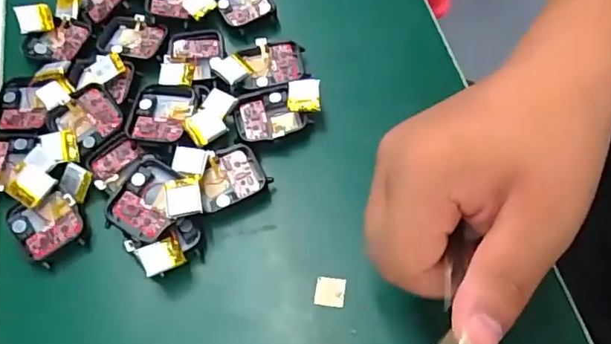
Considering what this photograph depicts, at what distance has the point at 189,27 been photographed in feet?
1.241

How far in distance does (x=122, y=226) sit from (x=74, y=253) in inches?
1.38

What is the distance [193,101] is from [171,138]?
29 mm

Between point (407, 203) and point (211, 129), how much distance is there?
0.485 ft

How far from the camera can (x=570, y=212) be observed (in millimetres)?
211

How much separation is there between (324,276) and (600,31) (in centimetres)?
17.3

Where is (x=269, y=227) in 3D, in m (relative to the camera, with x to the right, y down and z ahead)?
(-0.021, 0.032, 0.311)

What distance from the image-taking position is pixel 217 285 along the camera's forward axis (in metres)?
0.296

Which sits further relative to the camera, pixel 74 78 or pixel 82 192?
pixel 74 78

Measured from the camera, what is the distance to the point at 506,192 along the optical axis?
211 mm

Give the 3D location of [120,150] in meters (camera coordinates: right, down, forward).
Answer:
(-0.111, -0.012, 0.329)

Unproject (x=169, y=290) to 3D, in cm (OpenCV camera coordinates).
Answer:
(-7.4, 6.5, 29.5)

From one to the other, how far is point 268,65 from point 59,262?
0.178 metres

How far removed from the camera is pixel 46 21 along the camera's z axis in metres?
0.384

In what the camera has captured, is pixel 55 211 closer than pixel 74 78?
Yes

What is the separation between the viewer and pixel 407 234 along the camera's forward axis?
21.6 centimetres

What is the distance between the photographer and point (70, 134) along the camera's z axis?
1.079 feet

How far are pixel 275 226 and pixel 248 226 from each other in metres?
0.015

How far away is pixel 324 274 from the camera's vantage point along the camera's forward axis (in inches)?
11.57

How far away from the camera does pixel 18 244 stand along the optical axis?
302 mm
